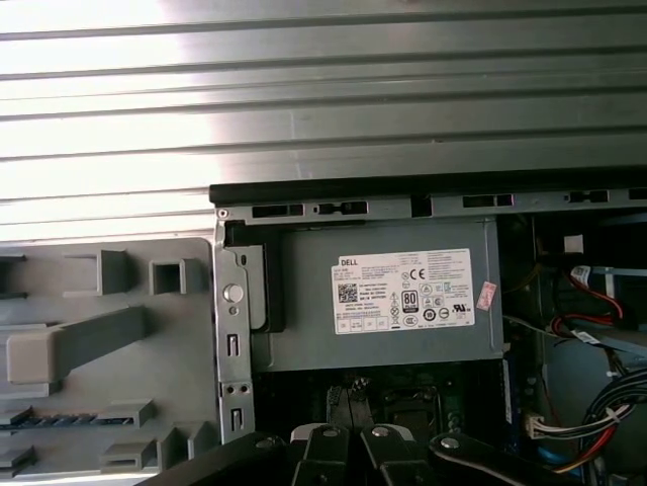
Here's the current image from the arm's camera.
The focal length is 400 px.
So which is further, the point at (583, 101) or the point at (342, 469)?
(1) the point at (583, 101)
(2) the point at (342, 469)
Answer:
(1)
So is the point at (90, 471) further from the camera than 10 cm, would you say?
(1) Yes
(2) No
Answer:
(1)
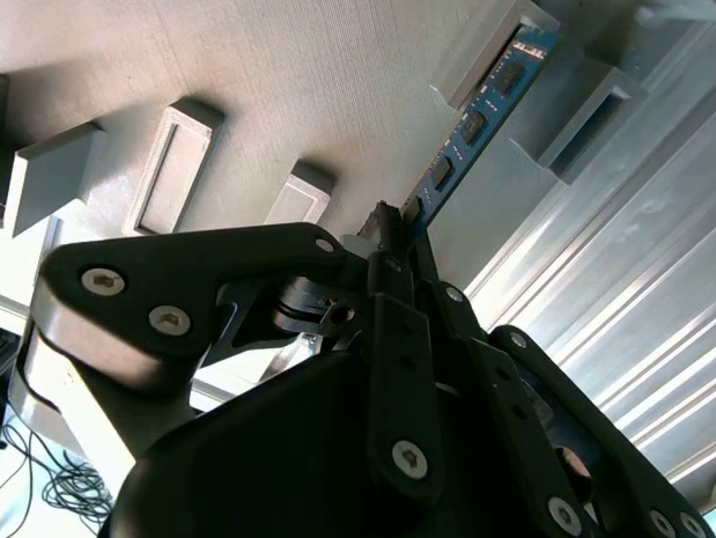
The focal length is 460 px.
So which is further, the point at (519, 156) or the point at (223, 375)?
(1) the point at (223, 375)
(2) the point at (519, 156)
Answer:
(1)
So is the point at (285, 45) further from the camera than 30 cm, would you say?
(1) Yes
(2) No
Answer:
(2)
